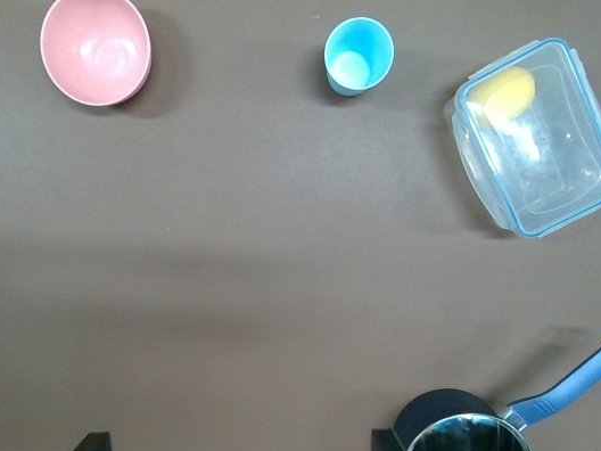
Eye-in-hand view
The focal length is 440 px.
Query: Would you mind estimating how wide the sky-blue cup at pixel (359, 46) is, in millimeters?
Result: Around 85 millimeters, I'd say.
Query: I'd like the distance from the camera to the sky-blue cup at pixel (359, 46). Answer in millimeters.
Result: 543 millimeters.
